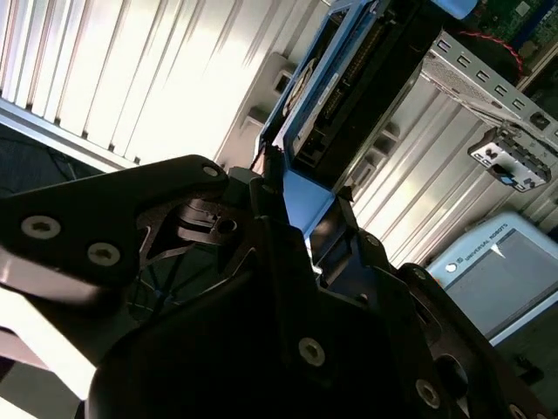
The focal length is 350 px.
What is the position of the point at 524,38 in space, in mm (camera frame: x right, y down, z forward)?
(297, -203, 411)

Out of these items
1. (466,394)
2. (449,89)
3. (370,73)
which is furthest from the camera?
(449,89)

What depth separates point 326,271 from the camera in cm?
12.8

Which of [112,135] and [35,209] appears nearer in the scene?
[35,209]

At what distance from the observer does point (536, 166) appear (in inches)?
14.64

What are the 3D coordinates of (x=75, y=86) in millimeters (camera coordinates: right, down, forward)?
(-272, -163, 459)

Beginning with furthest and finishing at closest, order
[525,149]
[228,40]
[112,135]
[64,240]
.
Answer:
[112,135] → [228,40] → [525,149] → [64,240]

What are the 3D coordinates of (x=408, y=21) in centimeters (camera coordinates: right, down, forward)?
(4.8, -6.8, 12.4)

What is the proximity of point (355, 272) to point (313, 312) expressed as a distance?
0.04 m

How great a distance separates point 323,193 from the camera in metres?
0.14

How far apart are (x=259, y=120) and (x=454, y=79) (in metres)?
0.22

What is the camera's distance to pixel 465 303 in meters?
0.58

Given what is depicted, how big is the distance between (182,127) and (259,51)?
14.8cm

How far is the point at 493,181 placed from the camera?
51.8 cm

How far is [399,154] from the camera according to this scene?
0.50m

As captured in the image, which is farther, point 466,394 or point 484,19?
point 484,19

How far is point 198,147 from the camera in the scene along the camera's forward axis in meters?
0.50

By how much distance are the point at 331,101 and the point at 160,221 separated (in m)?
0.08

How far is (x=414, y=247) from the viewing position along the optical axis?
0.57 metres

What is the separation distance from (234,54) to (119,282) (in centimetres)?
43.1

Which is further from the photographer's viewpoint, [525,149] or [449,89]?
[449,89]

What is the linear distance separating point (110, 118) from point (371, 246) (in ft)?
1.53

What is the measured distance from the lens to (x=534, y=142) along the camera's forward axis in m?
0.36
